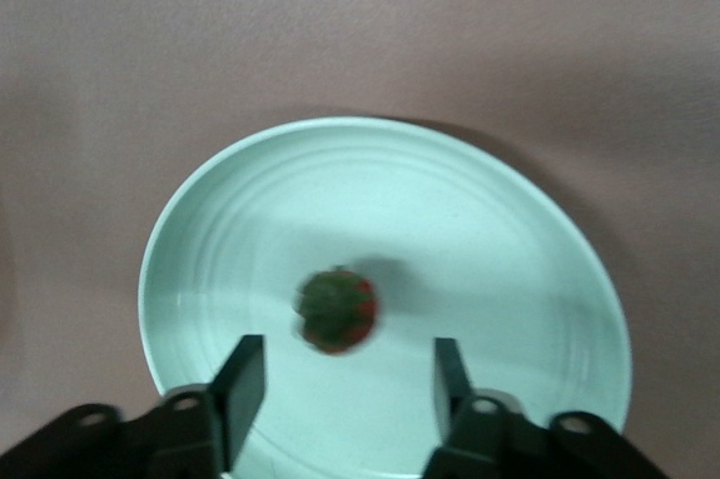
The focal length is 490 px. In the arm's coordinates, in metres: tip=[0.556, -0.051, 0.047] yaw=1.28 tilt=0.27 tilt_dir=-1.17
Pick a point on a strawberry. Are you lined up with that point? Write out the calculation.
Strawberry: at (337, 308)
Going straight down, the gripper lands at: (364, 339)
Offset right in the picture ≈ -0.010 m
Offset up in the picture ≈ 0.014 m
Picture right, in the arm's axes = (cos(yaw), sin(yaw)) = (cos(1.28), sin(1.28)) = (0.287, 0.958)
Picture up, in the arm's axes = (-sin(yaw), cos(yaw)) = (-0.958, 0.287)
Move = offset right × picture right + offset up × picture up = -0.010 × (0.287, 0.958) + 0.014 × (-0.958, 0.287) = (-0.016, -0.006) m
Target = tip + move = (0.556, -0.051) + (-0.016, -0.006) = (0.540, -0.057) m
Length of the move = √((-0.016)² + (-0.006)²) = 0.017 m
Lined up (within 0.02 m)? 0.017 < 0.02, so yes
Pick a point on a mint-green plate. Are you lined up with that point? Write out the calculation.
Mint-green plate: at (472, 259)
Going straight down, the gripper lands at: (364, 339)
Offset right in the picture ≈ 0.039 m
Offset up in the picture ≈ 0.027 m
Picture right, in the arm's axes = (cos(yaw), sin(yaw)) = (cos(1.28), sin(1.28)) = (0.287, 0.958)
Picture up, in the arm's axes = (-sin(yaw), cos(yaw)) = (-0.958, 0.287)
Move = offset right × picture right + offset up × picture up = 0.039 × (0.287, 0.958) + 0.027 × (-0.958, 0.287) = (-0.015, 0.045) m
Target = tip + move = (0.556, -0.051) + (-0.015, 0.045) = (0.541, -0.006) m
Length of the move = √((-0.015)² + 0.045²) = 0.047 m
Lined up (within 0.02 m)? 0.047 ≥ 0.02, so no
